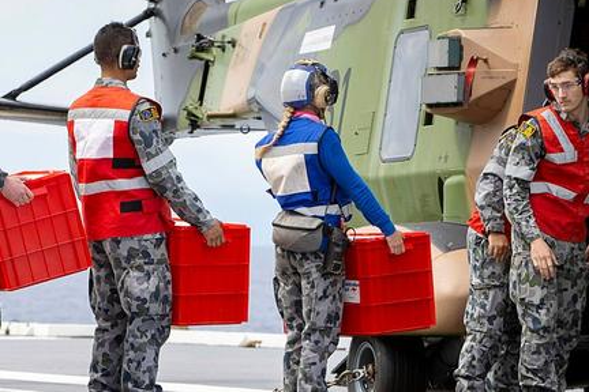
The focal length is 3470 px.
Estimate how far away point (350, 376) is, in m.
20.69
